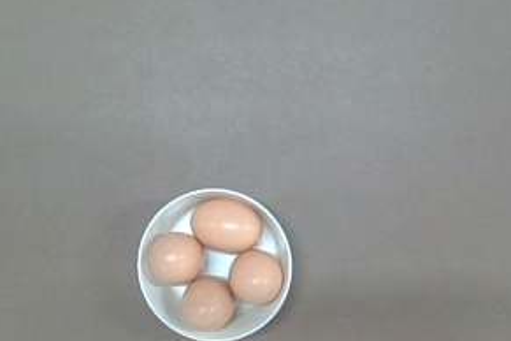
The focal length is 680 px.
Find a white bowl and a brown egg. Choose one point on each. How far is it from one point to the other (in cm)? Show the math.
White bowl: pixel (172, 218), depth ≈ 54.0 cm
Brown egg: pixel (208, 301), depth ≈ 52.4 cm
Offset in the image plane ≈ 7.1 cm
Depth offset = 54.0 - 52.4 = 1.6 cm
Distance = sqrt(offset in the image plane^2 + depth offset^2) = sqrt(7.1^2 + 1.6^2) = 7.3 cm
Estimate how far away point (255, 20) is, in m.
0.547
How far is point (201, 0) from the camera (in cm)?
54.6
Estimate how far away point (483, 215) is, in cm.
56.0
